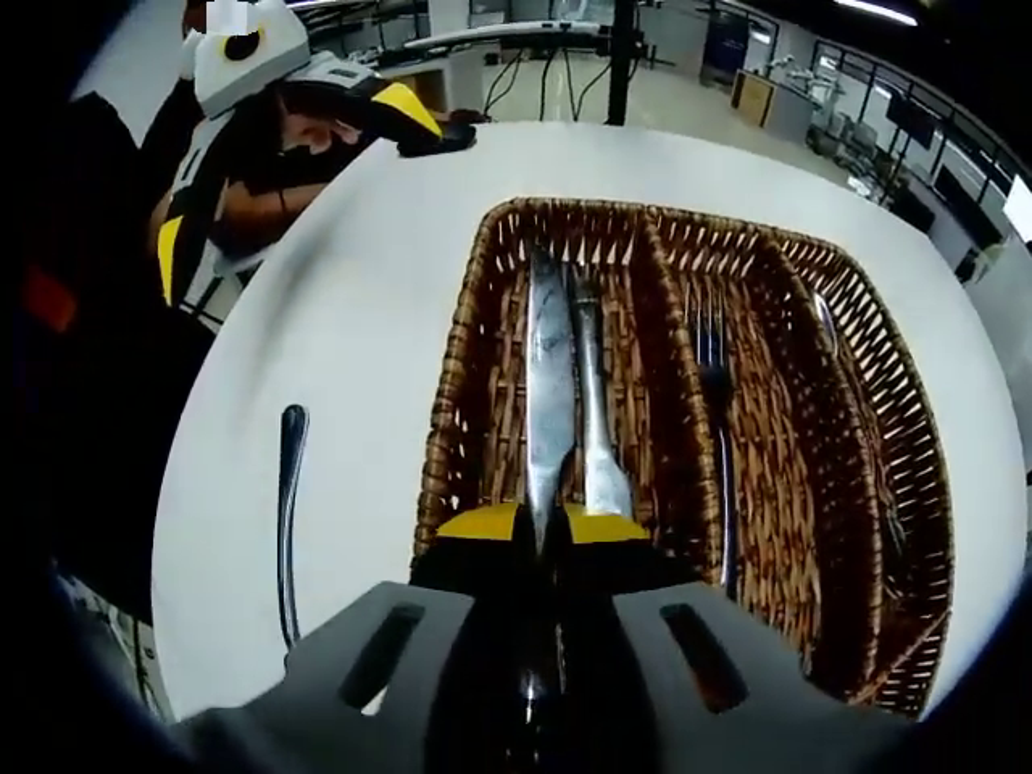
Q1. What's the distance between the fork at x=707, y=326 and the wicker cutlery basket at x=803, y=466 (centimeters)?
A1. It comes to 9.4cm.

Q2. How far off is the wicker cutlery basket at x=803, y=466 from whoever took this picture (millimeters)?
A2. Its depth is about 123mm.

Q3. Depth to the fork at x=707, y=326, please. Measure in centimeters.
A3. Estimated at 17.3cm.

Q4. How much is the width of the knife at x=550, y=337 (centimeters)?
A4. 2.0cm or so.

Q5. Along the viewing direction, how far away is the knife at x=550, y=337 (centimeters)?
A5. I'd estimate 15.4cm.

